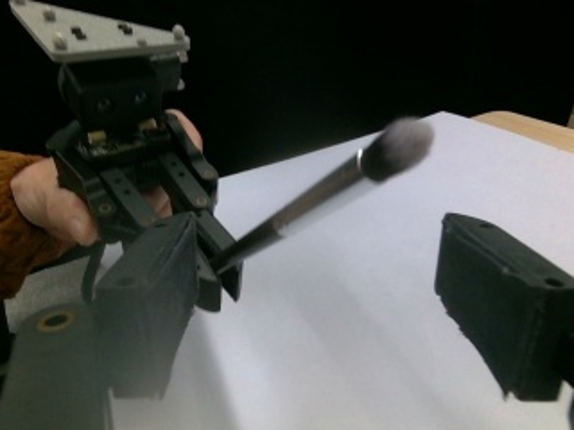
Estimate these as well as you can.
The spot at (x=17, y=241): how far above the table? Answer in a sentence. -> Its height is 3.6 inches.
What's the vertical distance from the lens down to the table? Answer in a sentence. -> The camera is at 8.3 inches.
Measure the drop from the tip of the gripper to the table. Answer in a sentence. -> The drop is 5.8 inches.
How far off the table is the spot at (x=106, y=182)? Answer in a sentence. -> It's 5.6 inches up.
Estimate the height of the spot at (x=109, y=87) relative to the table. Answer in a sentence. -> It's 7.2 inches up.
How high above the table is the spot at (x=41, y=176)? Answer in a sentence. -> It's 5.3 inches up.
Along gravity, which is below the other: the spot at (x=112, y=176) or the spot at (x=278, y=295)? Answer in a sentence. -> The spot at (x=278, y=295) is lower.
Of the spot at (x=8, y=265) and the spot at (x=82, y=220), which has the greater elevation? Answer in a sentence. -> The spot at (x=82, y=220) is higher.
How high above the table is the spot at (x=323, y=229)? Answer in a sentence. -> Its height is 0.0 inches.
